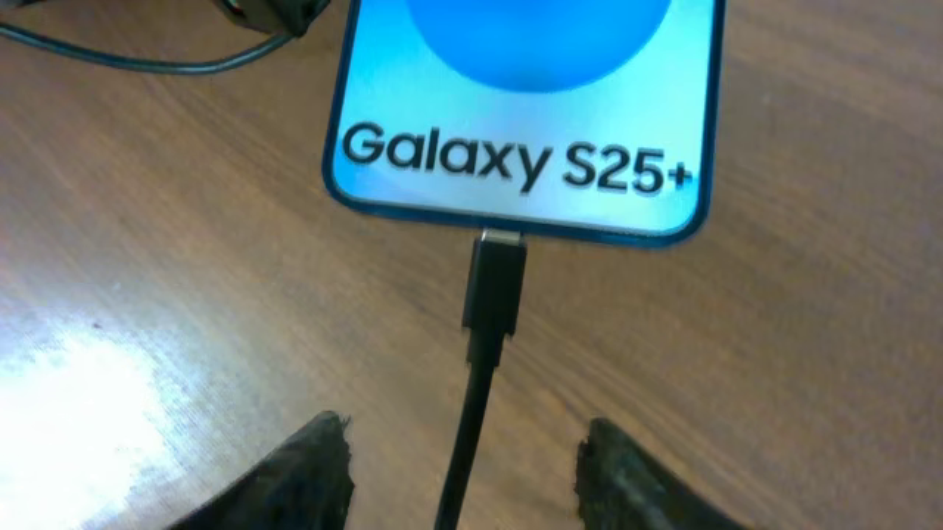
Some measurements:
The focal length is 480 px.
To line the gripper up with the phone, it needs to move 1.1 centimeters to the right.
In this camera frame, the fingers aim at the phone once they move up.
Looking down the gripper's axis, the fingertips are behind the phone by 2.5 centimeters.
